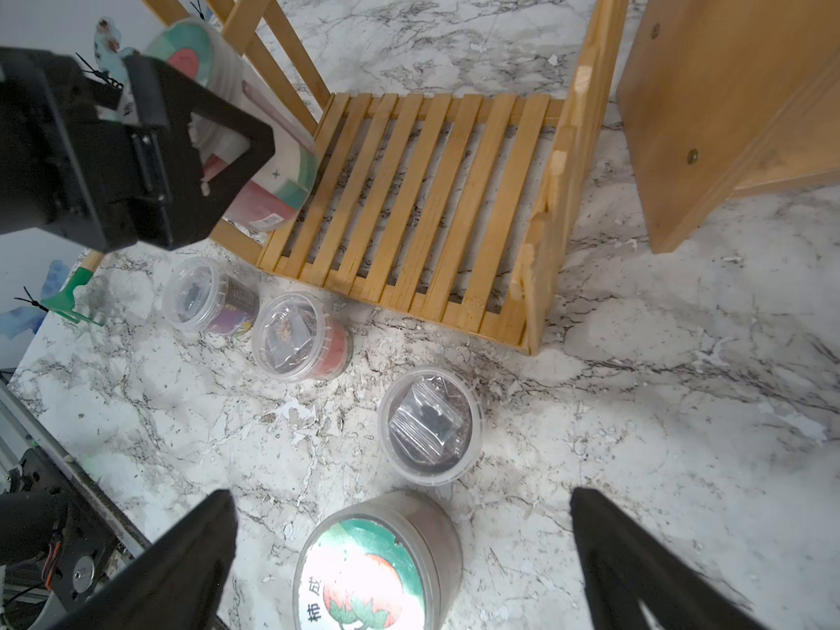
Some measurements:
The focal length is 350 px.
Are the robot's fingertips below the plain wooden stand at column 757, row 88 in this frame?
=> yes
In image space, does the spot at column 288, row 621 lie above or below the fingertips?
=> below
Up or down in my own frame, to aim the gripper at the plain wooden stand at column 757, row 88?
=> up
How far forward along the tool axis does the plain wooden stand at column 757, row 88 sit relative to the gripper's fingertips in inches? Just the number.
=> 4.7
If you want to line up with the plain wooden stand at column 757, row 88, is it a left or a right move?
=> right
